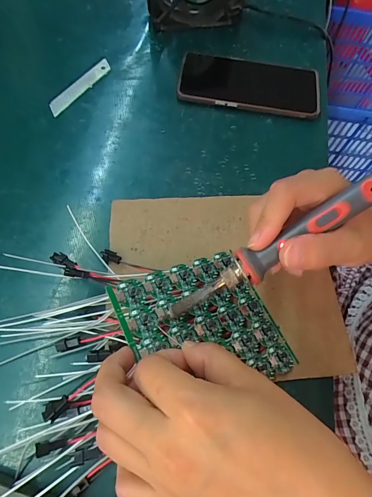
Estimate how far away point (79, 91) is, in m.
0.37
